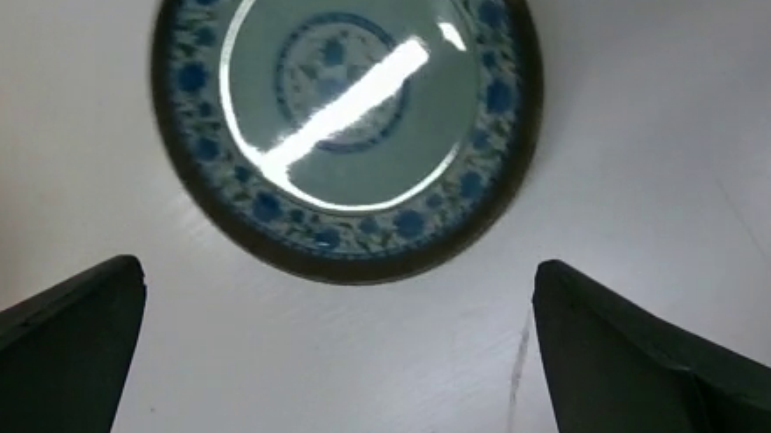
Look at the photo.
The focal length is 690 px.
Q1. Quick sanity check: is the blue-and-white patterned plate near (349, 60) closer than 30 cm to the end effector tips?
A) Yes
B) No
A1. A

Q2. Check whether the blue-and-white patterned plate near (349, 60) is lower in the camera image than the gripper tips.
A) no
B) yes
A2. A

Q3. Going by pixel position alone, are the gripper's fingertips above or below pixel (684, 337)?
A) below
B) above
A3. B

